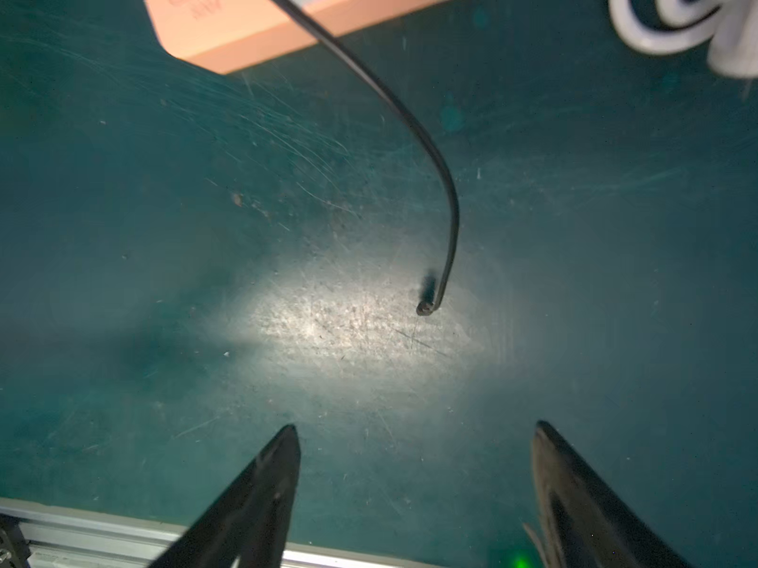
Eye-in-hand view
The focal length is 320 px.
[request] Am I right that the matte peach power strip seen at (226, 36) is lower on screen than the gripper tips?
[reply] No.
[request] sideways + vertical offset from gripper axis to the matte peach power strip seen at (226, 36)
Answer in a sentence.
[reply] The sideways and vertical offset from the gripper's axis to the matte peach power strip seen at (226, 36) is 8.9 centimeters to the left and 11.2 centimeters up.
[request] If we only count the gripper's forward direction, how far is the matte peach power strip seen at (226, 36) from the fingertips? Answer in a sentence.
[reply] Counting only the direction the gripper points, the matte peach power strip seen at (226, 36) is ahead of the jaw tips by 12.1 centimeters.
